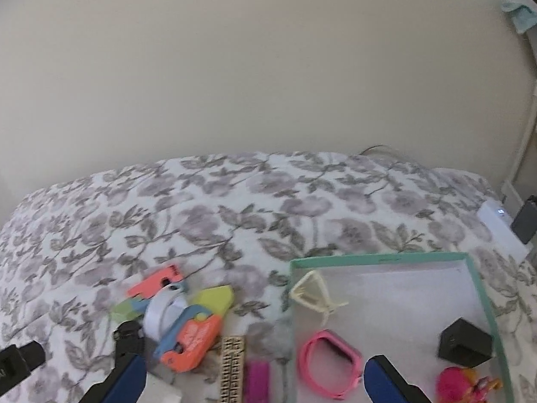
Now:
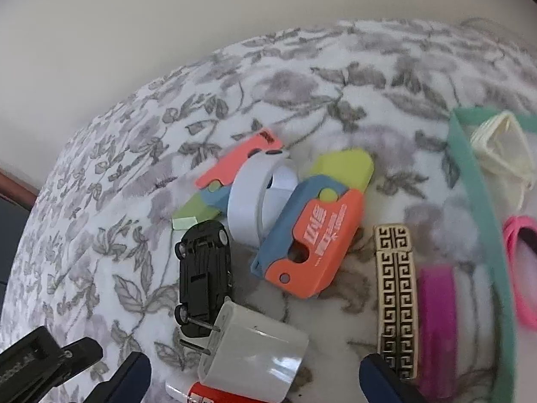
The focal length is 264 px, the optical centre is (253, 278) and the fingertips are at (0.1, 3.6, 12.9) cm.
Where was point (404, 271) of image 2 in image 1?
[236, 362]
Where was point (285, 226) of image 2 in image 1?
[174, 333]
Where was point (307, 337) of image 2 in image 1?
[182, 394]
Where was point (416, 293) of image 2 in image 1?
[242, 374]
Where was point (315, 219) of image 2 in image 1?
[190, 330]
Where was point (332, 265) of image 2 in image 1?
[198, 356]
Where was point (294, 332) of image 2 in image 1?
[174, 389]
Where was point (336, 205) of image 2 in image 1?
[204, 323]
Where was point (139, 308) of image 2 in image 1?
[84, 366]
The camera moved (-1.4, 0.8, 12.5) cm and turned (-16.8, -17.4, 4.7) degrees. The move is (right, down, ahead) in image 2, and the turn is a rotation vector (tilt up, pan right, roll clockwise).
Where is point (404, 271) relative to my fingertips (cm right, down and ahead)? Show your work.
Same point in image 1: (236, 362)
Lens distortion: too large to triangulate
Depth ≈ 11.6 cm
Right of the camera ≈ 7.6 cm
Down from the camera ≈ -0.3 cm
Offset = (right, down, depth) - fingertips = (7.6, -0.3, 11.6) - (0.1, 3.6, 12.9) = (7.5, -3.9, -1.3) cm
If I closed now, would that point be between the fingertips? no
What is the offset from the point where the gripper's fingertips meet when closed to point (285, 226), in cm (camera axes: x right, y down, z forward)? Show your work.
Same point in image 1: (174, 333)
Lens distortion: too large to triangulate
Depth ≈ 13.8 cm
Right of the camera = (x - centre x) · depth / focal length = (285 - 253) · 13.8 / 264 = 1.7 cm
Down from the camera = (y - centre y) · depth / focal length = (226 - 278) · 13.8 / 264 = -2.7 cm
Offset = (right, down, depth) - fingertips = (1.7, -2.7, 13.8) - (0.1, 3.6, 12.9) = (1.6, -6.3, 0.9) cm
If I closed now, would that point be between the fingertips? no
